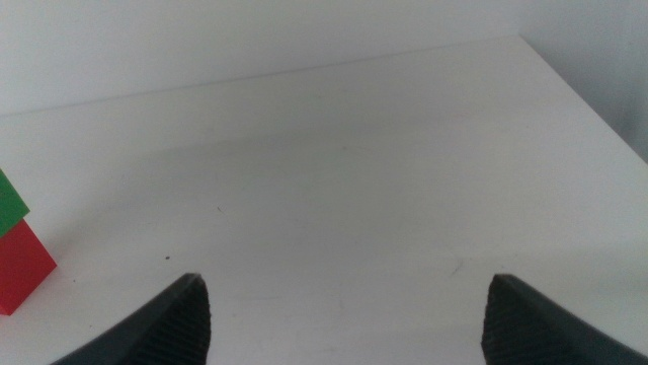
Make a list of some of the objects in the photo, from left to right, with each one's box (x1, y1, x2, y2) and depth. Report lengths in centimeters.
- red block: [0, 220, 57, 315]; 34.7 cm
- green block: [0, 169, 29, 237]; 33.4 cm

